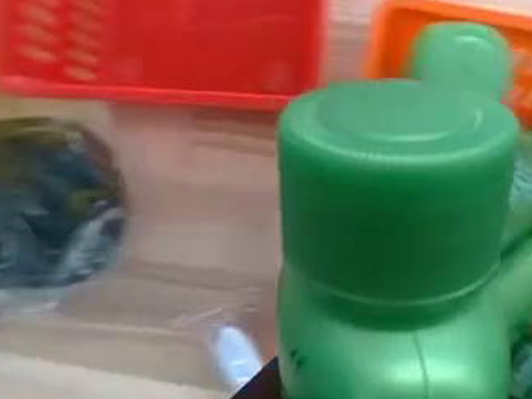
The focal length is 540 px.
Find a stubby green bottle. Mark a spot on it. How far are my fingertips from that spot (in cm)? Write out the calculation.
Where the fingertips would meet: at (363, 363), depth ~ 10.9 cm
Stubby green bottle: at (395, 144), depth ~ 5.0 cm
Ahead = object depth - fingertip depth = 5.0 - 10.9 = -5.9 cm
Right of the fingertips ~ -0.3 cm
Down from the fingertips ~ -3.0 cm
Straight-line distance = sqrt(ahead**2 + right**2 + down**2) = sqrt((-5.9)**2 + (-0.3)**2 + (-3.0)**2) = 6.6 cm
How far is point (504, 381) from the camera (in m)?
0.060
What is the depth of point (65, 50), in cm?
20.8
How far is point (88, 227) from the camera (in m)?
0.225
